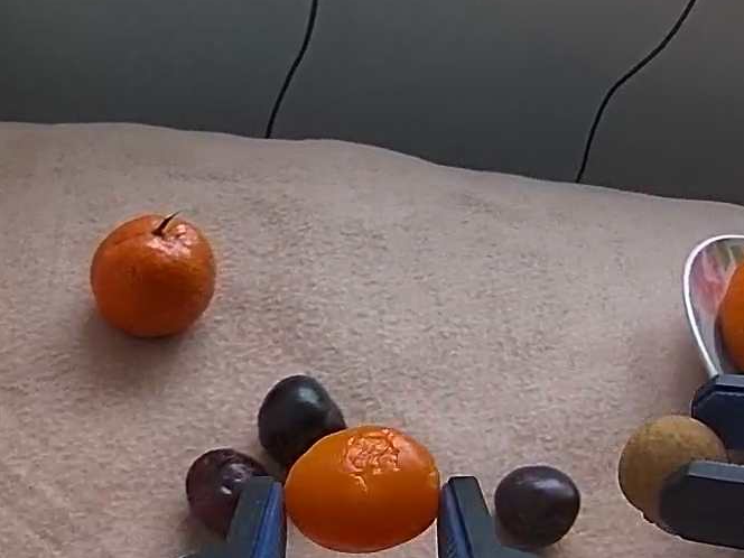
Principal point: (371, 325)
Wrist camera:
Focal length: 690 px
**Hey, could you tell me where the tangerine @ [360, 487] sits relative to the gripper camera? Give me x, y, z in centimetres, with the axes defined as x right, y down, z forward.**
0.0, 2.8, 11.5

